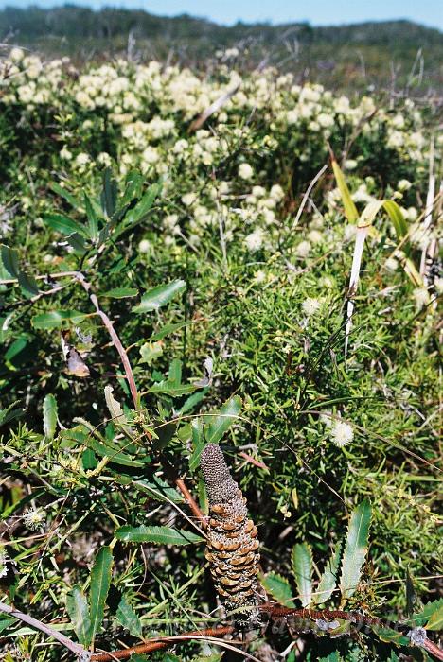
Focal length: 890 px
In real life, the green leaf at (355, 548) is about 0.078 metres long.
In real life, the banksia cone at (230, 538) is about 0.135 metres long.
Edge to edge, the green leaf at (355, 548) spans 0.017 metres.
